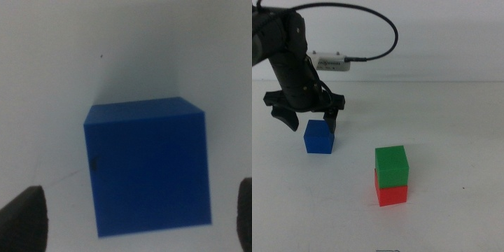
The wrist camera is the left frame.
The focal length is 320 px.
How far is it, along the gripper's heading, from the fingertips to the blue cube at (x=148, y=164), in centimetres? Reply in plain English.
Along where the gripper points, the separation between its tips and the blue cube at (x=148, y=164) is 1.7cm.

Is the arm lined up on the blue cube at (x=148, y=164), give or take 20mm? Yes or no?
Yes

